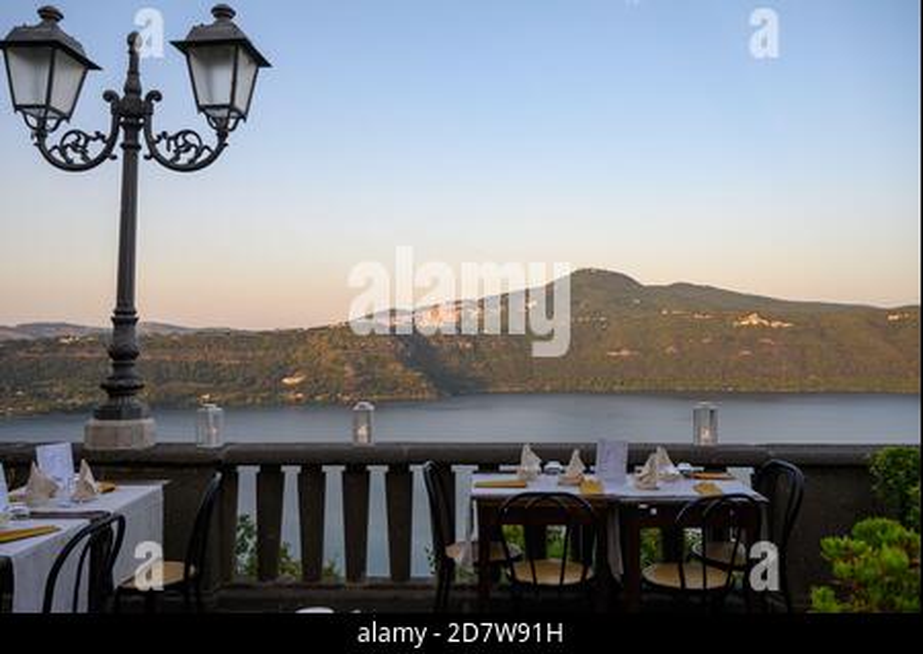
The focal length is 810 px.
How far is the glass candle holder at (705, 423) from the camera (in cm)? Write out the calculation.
Edges: (705, 401), (705, 445)
Actual span ≈ 26.0 cm
Span in the image = 445 - 401 = 44 px
Depth = focal length · actual span / span in the image = 810 · 26.0 / 44 = 478.6 cm
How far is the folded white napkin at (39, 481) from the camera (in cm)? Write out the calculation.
Edges: (34, 462), (34, 506)
Actual span ≈ 21.1 cm
Span in the image = 506 - 462 = 44 px
Depth = focal length · actual span / span in the image = 810 · 21.1 / 44 = 388.4 cm
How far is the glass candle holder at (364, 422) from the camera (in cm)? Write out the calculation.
Edges: (363, 400), (363, 444)
Actual span ≈ 25.9 cm
Span in the image = 444 - 400 = 44 px
Depth = focal length · actual span / span in the image = 810 · 25.9 / 44 = 476.8 cm
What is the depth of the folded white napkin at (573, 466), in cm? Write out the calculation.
Edges: (579, 449), (561, 484)
Actual span ≈ 21.3 cm
Span in the image = √((579 - 561)² + (484 - 449)²) = 39 px
Depth = focal length · actual span / span in the image = 810 · 21.3 / 39 = 442.4 cm
